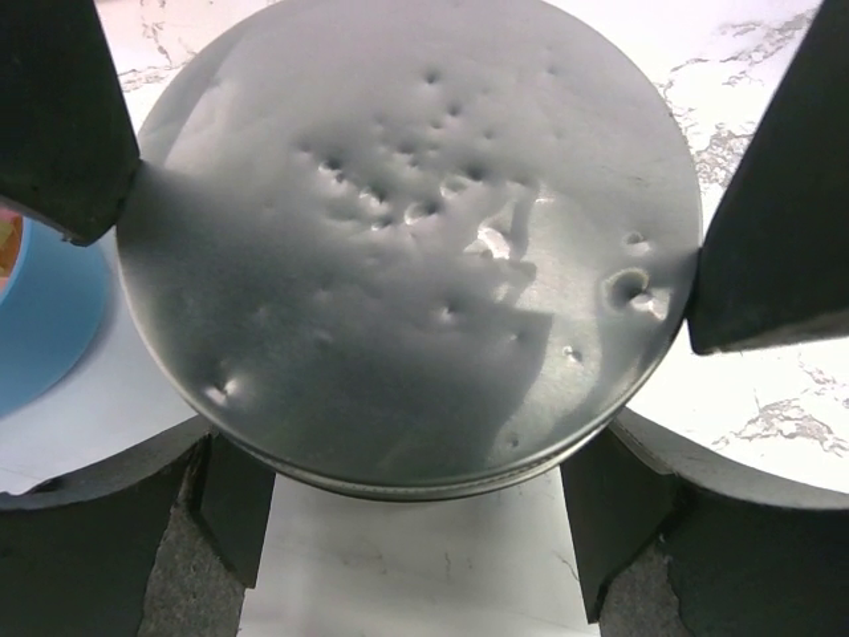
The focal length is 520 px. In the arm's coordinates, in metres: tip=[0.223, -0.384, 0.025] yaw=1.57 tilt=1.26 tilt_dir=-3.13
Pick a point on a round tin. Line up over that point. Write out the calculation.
Round tin: at (411, 304)
Going straight down, the gripper lands at: (426, 385)
Offset right in the image ≈ 0.002 m
Offset up in the image ≈ -0.010 m, after correcting for the viewing angle (in raw pixels, the point is above the landing spot)
Image right, in the arm's axes = (cos(yaw), sin(yaw)) = (cos(1.57), sin(1.57)) = (0.001, 1.000)
Image up, in the arm's axes = (-sin(yaw), cos(yaw)) = (-1.000, 0.001)
Move = offset right × image right + offset up × image up = 0.002 × (0.001, 1.000) + (-0.010) × (-1.000, 0.001) = (0.010, 0.002) m
New position = tip + move = (0.223, -0.384) + (0.010, 0.002) = (0.233, -0.382) m
Distance to move = √(0.010² + 0.002²) = 0.010 m
Lined up before the move (within 0.02 m)? 0.010 < 0.02, so yes
